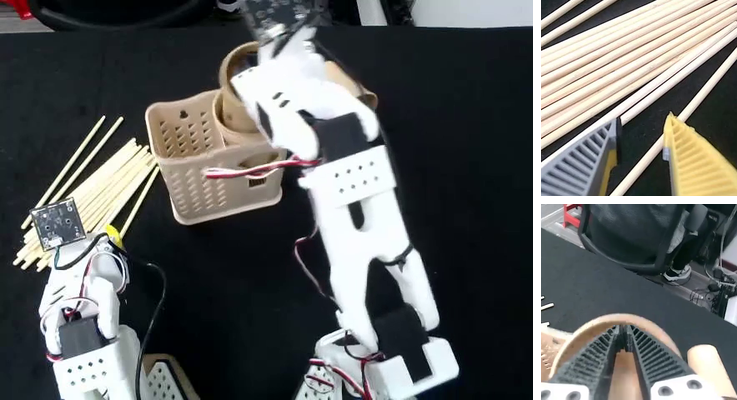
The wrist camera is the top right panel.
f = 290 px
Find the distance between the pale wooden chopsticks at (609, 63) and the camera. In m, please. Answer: 0.193m.
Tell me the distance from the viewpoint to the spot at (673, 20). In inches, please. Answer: 8.2in.
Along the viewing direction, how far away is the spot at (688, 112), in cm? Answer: 18.6cm.
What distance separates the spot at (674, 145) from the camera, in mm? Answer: 122mm.
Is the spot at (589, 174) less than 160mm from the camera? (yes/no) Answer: Yes.
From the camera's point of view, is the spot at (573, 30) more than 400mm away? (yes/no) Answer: No.
